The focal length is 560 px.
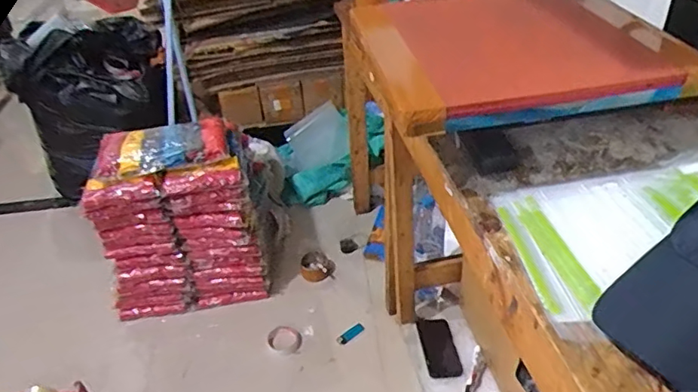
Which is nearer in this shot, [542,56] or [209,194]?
[542,56]

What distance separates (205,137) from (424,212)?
0.593 m

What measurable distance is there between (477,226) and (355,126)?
105.0cm

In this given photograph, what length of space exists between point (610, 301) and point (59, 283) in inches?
56.76

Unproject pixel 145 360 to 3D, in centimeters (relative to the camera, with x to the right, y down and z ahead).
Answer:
(-52.0, 42.0, 143.1)

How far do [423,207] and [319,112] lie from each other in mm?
702

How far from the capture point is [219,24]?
1.756 metres

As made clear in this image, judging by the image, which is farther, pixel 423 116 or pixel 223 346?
pixel 223 346

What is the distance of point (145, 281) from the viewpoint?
4.787 feet

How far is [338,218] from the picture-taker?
1.857 m

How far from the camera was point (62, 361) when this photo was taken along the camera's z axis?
144.0 cm

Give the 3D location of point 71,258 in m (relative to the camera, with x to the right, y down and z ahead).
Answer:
(-0.780, 0.177, 1.575)

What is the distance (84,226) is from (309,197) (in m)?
0.697

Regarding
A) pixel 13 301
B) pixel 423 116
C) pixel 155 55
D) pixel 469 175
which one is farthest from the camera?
pixel 155 55

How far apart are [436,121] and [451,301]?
105.7 centimetres

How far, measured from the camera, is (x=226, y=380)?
1407 millimetres

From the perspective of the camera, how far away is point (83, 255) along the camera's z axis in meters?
1.589

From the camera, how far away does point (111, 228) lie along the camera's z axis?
137.3 cm

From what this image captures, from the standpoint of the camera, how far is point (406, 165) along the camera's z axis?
1227 mm

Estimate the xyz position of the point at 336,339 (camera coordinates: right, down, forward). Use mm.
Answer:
(-32, 375, 1464)

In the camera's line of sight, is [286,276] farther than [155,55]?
No

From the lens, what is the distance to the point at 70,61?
1666mm

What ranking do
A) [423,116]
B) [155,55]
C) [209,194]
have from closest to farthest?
[423,116] → [209,194] → [155,55]
